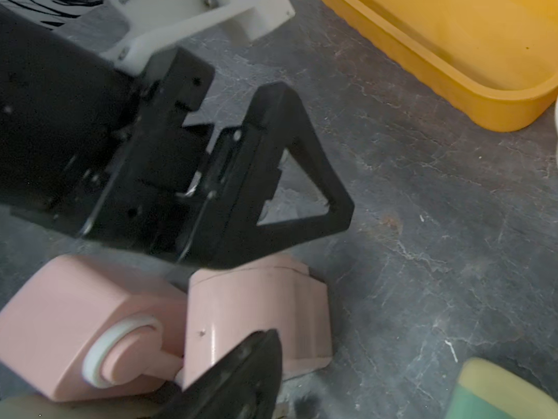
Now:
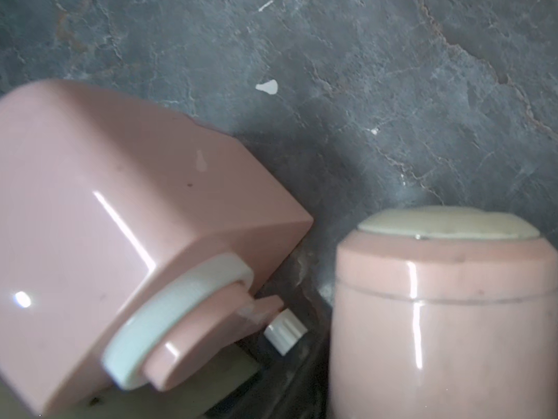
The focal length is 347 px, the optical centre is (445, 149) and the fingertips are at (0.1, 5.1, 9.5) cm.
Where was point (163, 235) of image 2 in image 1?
[111, 298]
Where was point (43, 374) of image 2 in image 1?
[52, 376]
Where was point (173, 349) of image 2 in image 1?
[114, 356]
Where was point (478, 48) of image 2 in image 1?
[302, 187]
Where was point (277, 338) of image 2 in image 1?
[180, 380]
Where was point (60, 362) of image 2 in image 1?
[62, 367]
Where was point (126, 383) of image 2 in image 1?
[92, 379]
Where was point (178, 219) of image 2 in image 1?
[119, 290]
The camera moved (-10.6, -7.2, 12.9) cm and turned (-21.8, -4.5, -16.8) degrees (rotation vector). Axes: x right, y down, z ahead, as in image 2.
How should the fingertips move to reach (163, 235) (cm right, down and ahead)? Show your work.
In image 1: (111, 298)
Lens distortion: small, but non-square pixels can throw off triangulation
Estimated depth ≈ 8.1 cm
Right of the camera = (x - centre x) · depth / focal length = (163 - 445) · 8.1 / 347 = -6.6 cm
Down from the camera = (y - centre y) · depth / focal length = (235 - 149) · 8.1 / 347 = 2.0 cm
Offset = (right, down, depth) - fingertips = (-6.6, 2.0, 8.1) - (0.1, 5.1, 9.5) = (-6.7, -3.1, -1.4) cm
If I closed now, would that point be between the fingertips? no
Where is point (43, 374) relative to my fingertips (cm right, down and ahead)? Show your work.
In image 1: (52, 376)
Lens distortion: small
Corrected for the turn = (52, 376) rotated by (21.8, 4.5, 16.8) degrees = (118, 117)
Parallax in y = 117 - 374 = -257 px
Pixels from centre = 117 - 149 = -32 px
Depth = (focal length · move down - pixels from centre · move ahead) / parallax = (347 · (-7.2) - (-32) · 12.9) / (-257) = (-2498.4 - (-412.8)) / (-257) = -2085.6 / (-257) = 8.1 cm
Right of the camera ≈ -9.5 cm
Down from the camera ≈ 4.9 cm
Offset = (right, down, depth) - fingertips = (-9.5, 4.9, 8.1) - (0.1, 5.1, 9.5) = (-9.6, -0.2, -1.4) cm
If I closed now, would that point be between the fingertips? no
